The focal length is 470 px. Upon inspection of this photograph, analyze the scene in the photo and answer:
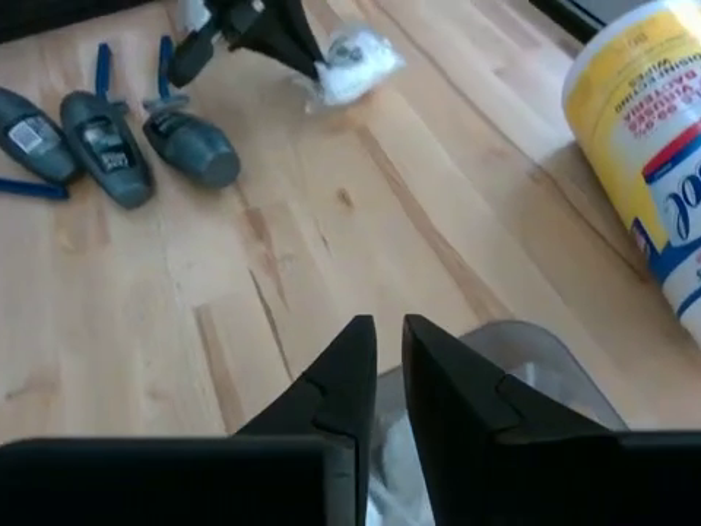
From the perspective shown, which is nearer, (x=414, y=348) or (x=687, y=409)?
(x=414, y=348)

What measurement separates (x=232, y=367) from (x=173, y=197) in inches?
6.09

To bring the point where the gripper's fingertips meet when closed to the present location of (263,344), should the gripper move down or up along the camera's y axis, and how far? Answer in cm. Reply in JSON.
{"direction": "down", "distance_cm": 3.3}

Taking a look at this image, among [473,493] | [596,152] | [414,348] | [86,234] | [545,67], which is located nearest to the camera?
[473,493]

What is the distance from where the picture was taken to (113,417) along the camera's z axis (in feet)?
0.913

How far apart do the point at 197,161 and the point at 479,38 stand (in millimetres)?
302

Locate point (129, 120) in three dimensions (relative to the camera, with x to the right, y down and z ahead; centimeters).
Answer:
(-19.8, -12.8, 42.4)

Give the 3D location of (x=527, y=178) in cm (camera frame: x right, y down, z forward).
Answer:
(13.4, -6.4, 35.8)

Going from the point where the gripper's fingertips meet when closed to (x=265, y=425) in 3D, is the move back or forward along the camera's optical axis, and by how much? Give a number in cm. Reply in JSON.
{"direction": "back", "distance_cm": 4.9}

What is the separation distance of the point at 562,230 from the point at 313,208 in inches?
7.05

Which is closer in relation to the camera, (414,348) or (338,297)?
(414,348)

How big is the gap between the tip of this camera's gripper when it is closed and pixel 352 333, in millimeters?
18

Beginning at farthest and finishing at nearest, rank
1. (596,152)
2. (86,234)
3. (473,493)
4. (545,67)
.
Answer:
1. (545,67)
2. (86,234)
3. (596,152)
4. (473,493)

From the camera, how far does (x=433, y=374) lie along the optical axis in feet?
0.264

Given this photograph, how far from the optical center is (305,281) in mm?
321

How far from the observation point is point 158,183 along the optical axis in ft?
1.247

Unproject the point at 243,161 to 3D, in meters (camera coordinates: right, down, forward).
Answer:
(-0.087, -0.083, 0.388)

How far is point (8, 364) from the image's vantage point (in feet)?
0.987

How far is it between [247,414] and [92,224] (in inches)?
7.89

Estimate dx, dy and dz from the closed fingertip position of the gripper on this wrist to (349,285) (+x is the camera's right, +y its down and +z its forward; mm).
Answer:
(-11, -3, 207)

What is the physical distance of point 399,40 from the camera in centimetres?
46.6

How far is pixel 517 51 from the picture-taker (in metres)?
0.445

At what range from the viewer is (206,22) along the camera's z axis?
14.20 inches

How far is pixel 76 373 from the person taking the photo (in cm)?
29.5

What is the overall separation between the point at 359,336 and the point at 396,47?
1.418 ft

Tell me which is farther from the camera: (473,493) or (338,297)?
(338,297)

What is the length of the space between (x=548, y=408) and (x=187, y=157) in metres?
0.328
